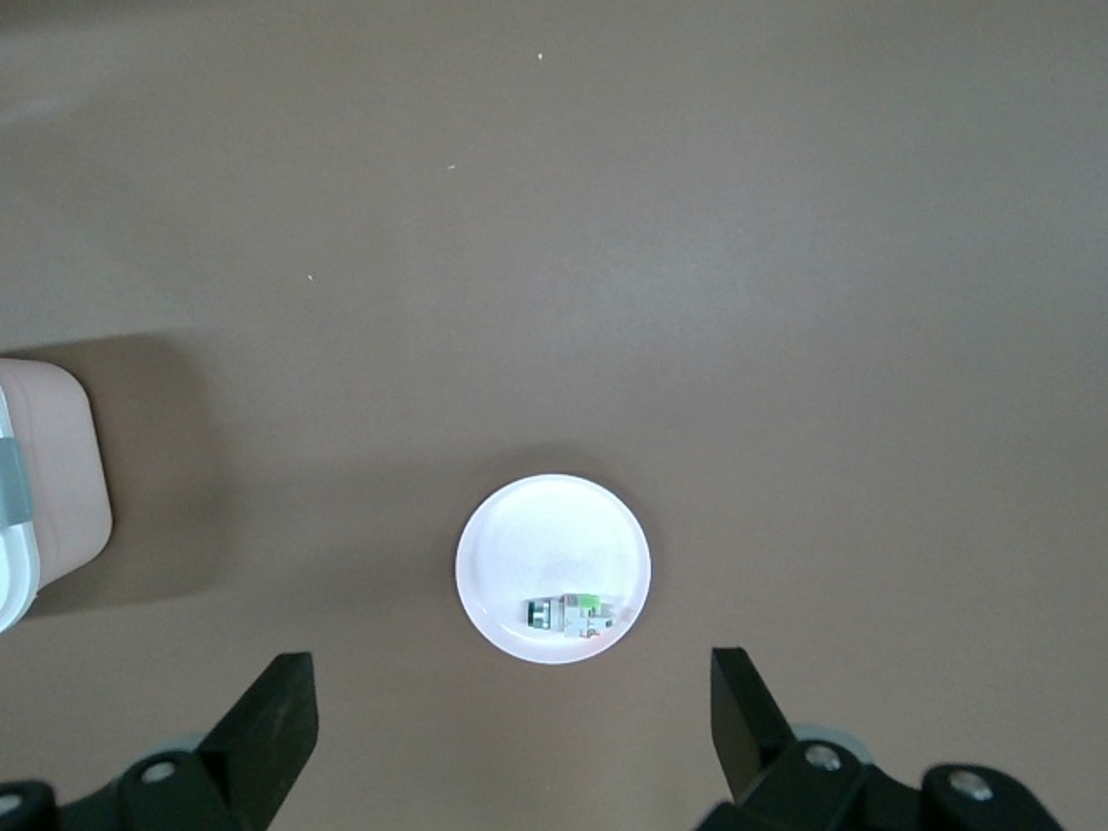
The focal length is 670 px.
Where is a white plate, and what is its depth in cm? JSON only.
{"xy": [551, 535], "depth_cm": 64.5}
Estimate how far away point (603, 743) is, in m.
0.667
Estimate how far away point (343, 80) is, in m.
0.613
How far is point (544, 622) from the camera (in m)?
0.631
